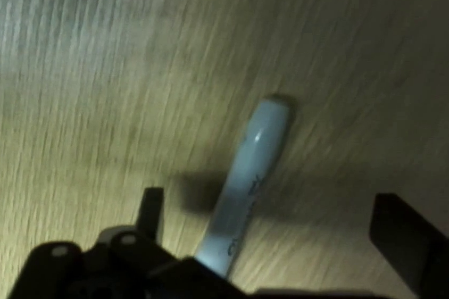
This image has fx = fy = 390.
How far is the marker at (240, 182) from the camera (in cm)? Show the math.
Real span ≈ 1.6 cm
Endpoints: (226, 177), (259, 190)
Apparent span = sqrt((259 - 226)^2 + (190 - 177)^2) = 35 px
Depth = focal length * real span / apparent span = 390 * 1.6 / 35 = 17.8 cm
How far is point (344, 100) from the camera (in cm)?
15.6
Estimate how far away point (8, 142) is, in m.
0.17
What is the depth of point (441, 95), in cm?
15.4
